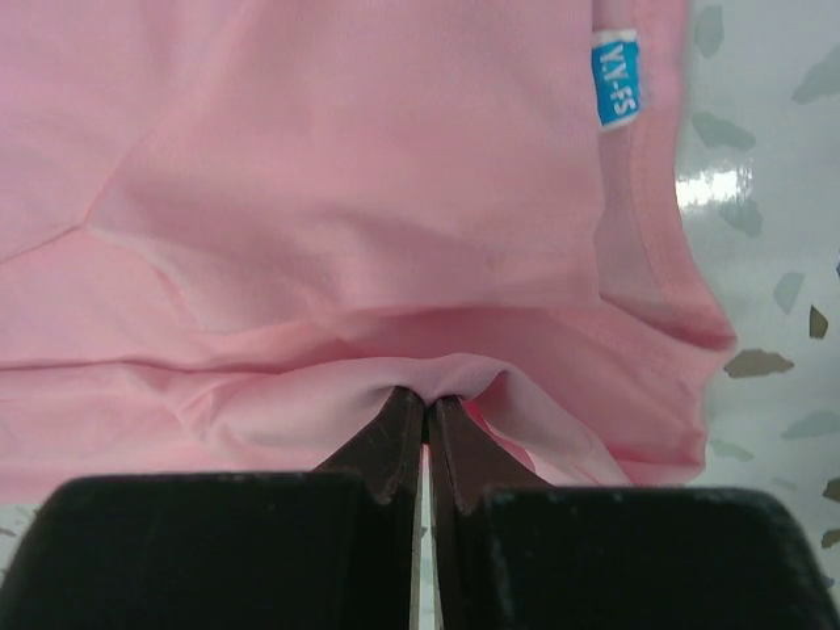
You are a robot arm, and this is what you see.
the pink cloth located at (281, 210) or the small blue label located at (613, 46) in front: the small blue label
